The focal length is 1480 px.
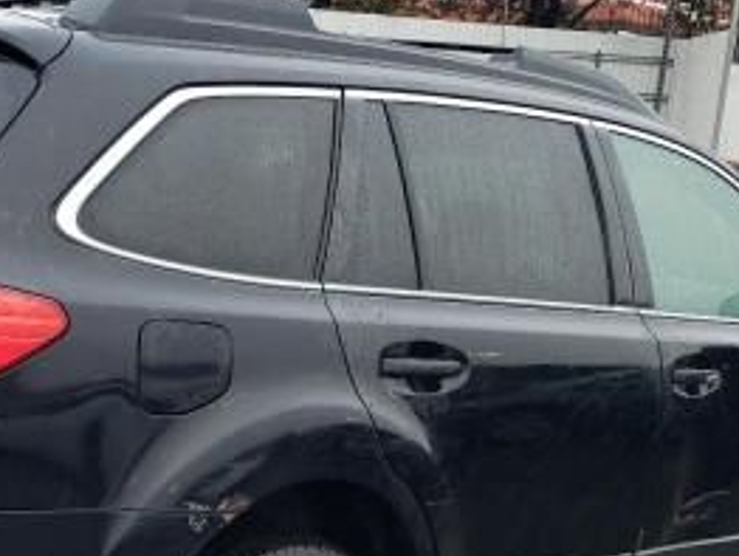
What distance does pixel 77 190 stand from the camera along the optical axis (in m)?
2.79

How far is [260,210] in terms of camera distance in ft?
10.2

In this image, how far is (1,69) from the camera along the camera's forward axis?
2.87 m

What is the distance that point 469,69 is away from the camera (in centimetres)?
386

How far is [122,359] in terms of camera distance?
8.89 ft

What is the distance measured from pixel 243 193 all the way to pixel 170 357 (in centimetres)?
47

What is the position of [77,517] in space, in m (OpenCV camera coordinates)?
(-0.53, 0.44, 2.65)

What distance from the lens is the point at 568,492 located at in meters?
3.68

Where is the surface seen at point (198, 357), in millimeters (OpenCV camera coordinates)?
(-329, 151, 2837)

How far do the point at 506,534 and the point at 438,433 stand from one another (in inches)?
15.6

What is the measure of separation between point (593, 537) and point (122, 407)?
1562 millimetres

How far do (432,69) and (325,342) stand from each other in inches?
35.7

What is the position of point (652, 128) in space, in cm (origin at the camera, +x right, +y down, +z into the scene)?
(78, -41, 427)

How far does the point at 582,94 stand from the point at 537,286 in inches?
26.7

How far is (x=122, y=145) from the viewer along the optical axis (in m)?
2.90

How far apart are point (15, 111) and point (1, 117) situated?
3 centimetres

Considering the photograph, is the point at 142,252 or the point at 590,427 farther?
the point at 590,427

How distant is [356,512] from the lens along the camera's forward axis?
3249mm

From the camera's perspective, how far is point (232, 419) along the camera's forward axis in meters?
2.87
